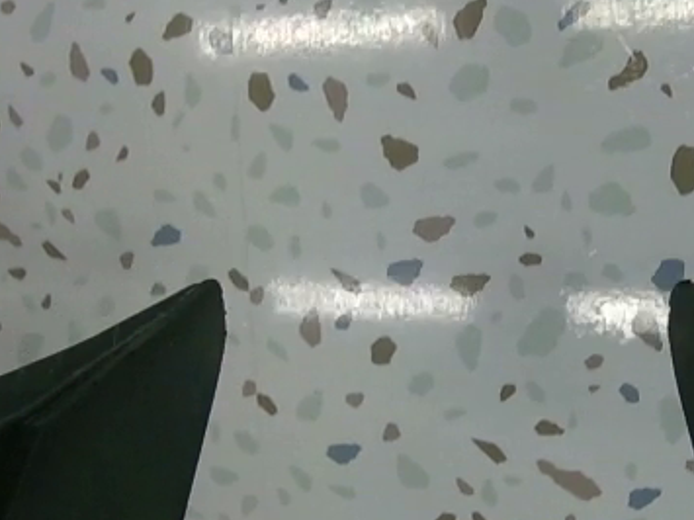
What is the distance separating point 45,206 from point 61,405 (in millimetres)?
386

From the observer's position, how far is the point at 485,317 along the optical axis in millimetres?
355

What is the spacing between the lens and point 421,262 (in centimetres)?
36.3

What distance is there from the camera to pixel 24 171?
45.5 centimetres

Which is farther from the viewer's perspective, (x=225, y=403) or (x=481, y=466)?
(x=225, y=403)

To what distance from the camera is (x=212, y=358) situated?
14.8 cm

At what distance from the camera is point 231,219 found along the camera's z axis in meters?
0.40

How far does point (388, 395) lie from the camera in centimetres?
38.5

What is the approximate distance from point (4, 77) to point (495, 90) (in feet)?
0.92

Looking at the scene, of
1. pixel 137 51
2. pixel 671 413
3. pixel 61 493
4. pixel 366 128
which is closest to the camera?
pixel 61 493

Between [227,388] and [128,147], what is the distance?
0.14 metres

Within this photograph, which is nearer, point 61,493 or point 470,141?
point 61,493

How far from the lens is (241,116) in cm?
38.8

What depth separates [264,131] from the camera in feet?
1.26

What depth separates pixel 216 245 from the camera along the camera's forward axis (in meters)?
0.41

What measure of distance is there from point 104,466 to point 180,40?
32.4 centimetres

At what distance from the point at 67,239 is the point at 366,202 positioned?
18.4 cm

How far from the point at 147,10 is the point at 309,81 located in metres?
0.10

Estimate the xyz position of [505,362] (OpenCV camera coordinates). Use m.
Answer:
(0.074, 0.048, 0.355)

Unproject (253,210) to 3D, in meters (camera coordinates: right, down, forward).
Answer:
(-0.046, -0.026, 0.396)

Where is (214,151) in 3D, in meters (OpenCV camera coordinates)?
(-0.066, -0.055, 0.399)

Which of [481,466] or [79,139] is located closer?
[481,466]

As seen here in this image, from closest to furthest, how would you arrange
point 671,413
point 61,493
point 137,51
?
point 61,493 < point 671,413 < point 137,51
